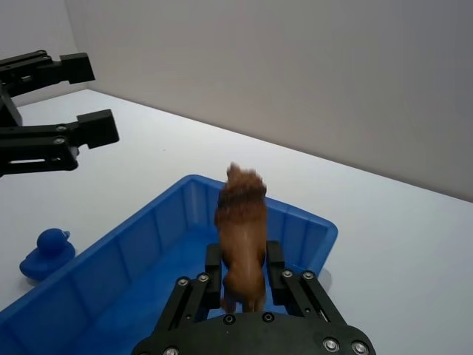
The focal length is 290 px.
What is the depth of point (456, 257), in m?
0.329
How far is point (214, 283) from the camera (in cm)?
14.4
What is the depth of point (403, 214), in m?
0.386
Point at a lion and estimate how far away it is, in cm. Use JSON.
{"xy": [242, 236], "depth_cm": 16.4}
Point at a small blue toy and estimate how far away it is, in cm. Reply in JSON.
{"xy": [46, 254], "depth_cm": 30.0}
